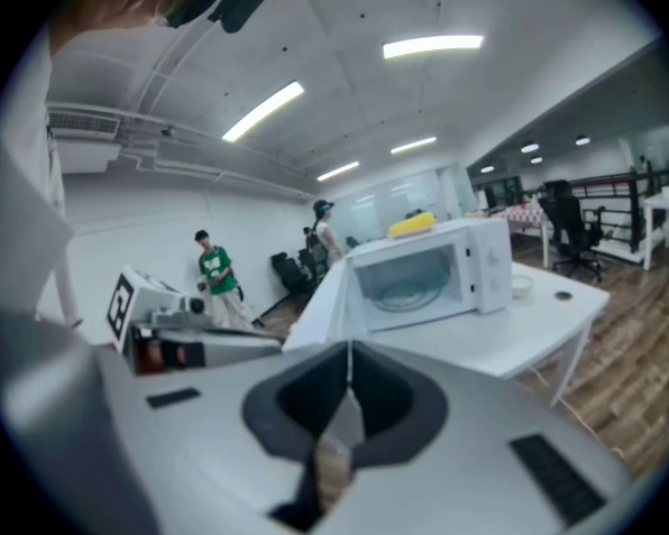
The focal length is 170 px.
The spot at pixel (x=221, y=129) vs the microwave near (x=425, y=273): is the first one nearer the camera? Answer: no
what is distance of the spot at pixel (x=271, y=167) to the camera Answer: I'd say 3.95 metres.
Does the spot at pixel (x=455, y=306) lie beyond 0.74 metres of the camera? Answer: no
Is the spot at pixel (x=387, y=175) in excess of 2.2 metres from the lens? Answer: yes
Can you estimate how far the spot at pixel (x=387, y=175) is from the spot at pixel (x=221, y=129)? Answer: Roughly 4.37 metres.
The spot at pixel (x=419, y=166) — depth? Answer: Its depth is about 4.20 metres.
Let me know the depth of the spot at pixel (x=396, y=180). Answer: It's about 4.50 metres away.
